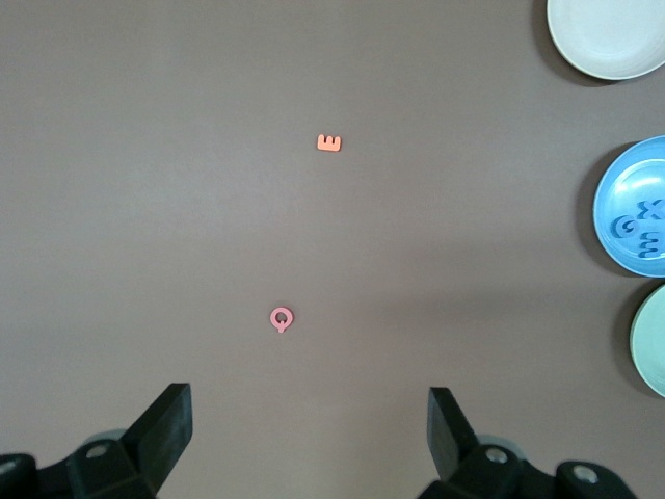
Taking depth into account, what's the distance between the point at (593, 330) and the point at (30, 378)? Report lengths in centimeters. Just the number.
87.4
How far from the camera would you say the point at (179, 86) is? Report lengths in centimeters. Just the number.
57.6
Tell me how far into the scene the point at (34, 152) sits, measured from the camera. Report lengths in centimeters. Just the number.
59.0
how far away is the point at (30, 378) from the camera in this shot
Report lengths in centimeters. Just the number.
62.7
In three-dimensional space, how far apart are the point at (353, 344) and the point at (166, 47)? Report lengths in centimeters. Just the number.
51.1
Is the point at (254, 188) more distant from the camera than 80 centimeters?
no
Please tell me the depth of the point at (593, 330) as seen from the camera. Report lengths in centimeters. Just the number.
60.4
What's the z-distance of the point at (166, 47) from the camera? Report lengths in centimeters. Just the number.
57.1
